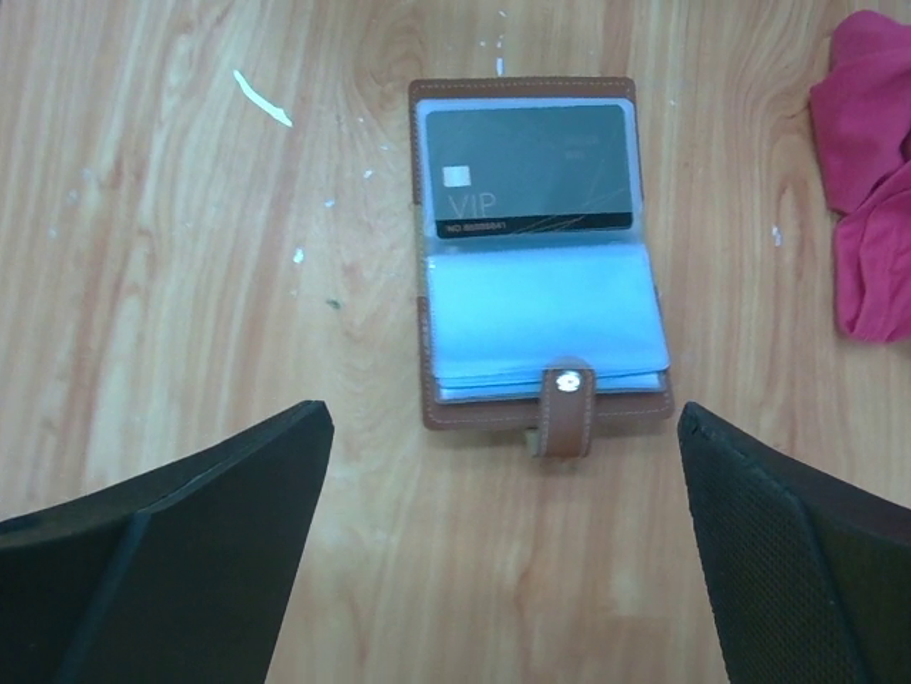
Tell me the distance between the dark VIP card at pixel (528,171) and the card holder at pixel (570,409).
Roughly 103mm
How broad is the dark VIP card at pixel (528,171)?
Roughly 54mm
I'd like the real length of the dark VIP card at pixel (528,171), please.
Roughly 86mm
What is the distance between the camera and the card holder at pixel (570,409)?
Roughly 236mm
